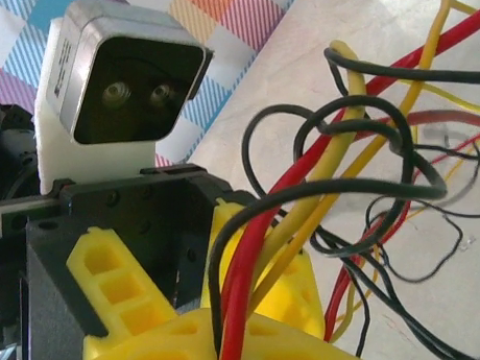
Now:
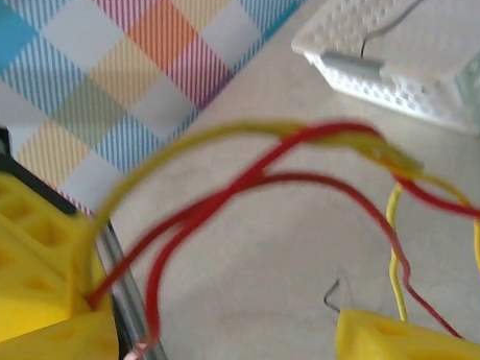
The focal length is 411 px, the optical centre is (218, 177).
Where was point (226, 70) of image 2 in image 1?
[280, 9]
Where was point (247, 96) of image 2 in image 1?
[297, 26]
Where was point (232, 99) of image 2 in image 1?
[284, 33]
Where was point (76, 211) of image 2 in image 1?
moved
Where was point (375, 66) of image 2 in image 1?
out of view
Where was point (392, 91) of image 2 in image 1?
out of view
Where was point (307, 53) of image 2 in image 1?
out of view
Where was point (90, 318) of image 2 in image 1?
on the gripper
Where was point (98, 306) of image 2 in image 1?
on the gripper
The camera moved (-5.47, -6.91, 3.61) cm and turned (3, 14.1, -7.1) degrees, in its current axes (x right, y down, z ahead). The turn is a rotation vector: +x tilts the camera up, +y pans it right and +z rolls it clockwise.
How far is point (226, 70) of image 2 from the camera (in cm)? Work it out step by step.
Match in image 1: (280, 9)
Lens distortion: small
Corrected for the turn = (280, 9) rotated by (-3, -14.1, 7.1) degrees = (197, 38)
Disparity in y = 38 - 70 = -32 px
Pixels from centre = 38 - 177 = -139 px
Depth = (focal length * move down - pixels from centre * move ahead) / disparity = (411 * (-6.91) - (-139) * 3.61) / (-32) = (-2840.01 - (-501.79)) / (-32) = -2338.22 / (-32) = 73.1 cm
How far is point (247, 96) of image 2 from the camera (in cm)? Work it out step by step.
Match in image 1: (297, 26)
Lens distortion: small
Corrected for the turn = (297, 26) rotated by (-3, -14.1, 7.1) degrees = (211, 57)
Disparity in y = 57 - 96 = -39 px
Pixels from centre = 57 - 177 = -120 px
Depth = (focal length * move down - pixels from centre * move ahead) / disparity = (411 * (-6.91) - (-120) * 3.61) / (-39) = (-2840.01 - (-433.2)) / (-39) = -2406.81 / (-39) = 61.7 cm
